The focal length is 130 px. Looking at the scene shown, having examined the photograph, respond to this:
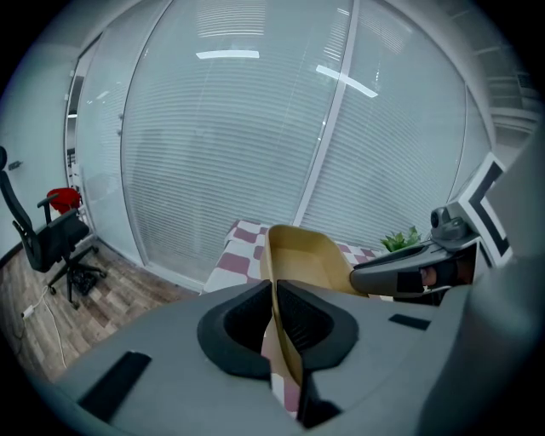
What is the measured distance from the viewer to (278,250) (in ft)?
0.567

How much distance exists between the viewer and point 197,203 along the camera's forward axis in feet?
1.854

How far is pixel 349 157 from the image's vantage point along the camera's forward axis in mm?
468

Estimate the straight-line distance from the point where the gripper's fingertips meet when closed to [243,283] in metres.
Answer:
0.221

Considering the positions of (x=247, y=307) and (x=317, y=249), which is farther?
(x=317, y=249)

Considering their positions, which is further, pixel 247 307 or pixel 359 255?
pixel 359 255

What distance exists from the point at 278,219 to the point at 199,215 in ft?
1.283

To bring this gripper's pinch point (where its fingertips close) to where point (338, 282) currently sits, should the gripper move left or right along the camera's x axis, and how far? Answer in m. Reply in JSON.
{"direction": "right", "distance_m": 0.078}

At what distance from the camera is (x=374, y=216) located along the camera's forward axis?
0.576 meters

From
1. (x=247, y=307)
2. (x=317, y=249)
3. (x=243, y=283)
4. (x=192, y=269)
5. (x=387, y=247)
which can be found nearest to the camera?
(x=247, y=307)

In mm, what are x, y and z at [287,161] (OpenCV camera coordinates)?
(55, -223, 486)

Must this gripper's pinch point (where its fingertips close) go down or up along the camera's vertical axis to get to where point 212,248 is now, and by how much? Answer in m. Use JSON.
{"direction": "down", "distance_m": 0.122}

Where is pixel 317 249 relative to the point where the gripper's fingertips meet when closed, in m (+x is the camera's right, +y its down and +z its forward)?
(0.059, -0.003, 0.078)

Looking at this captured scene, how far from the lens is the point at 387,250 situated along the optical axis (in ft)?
1.439

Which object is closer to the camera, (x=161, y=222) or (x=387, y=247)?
(x=387, y=247)

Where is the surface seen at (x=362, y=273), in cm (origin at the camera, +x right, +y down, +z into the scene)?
(9.1, 5.8, 11.0)

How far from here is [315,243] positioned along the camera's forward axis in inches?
7.29

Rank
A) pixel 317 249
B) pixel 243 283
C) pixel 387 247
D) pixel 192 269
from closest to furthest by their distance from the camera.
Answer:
pixel 317 249 < pixel 243 283 < pixel 387 247 < pixel 192 269

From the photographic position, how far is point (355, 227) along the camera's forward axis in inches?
23.90

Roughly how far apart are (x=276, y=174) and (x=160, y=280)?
3.792 feet

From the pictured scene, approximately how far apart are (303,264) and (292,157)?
43.5 centimetres

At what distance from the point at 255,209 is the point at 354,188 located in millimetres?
468

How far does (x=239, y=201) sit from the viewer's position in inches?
22.11

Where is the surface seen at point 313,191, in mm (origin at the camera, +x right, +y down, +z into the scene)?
(175, -114, 539)

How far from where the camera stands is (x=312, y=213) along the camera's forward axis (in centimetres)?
58.3

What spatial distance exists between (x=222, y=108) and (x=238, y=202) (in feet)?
1.306

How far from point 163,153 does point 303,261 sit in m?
0.722
